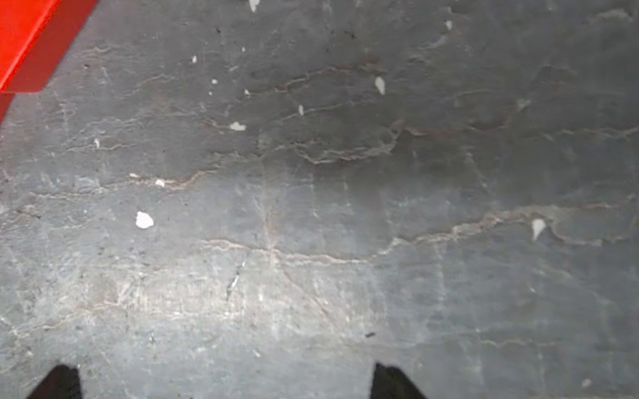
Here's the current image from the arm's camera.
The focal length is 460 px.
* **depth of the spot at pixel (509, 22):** 0.184 m
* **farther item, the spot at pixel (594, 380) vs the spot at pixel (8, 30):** The spot at pixel (594, 380)
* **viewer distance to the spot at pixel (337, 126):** 0.188 m
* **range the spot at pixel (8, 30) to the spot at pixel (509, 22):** 0.188 m
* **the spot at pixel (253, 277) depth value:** 0.199 m
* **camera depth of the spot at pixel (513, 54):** 0.187 m
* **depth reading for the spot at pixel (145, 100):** 0.180 m
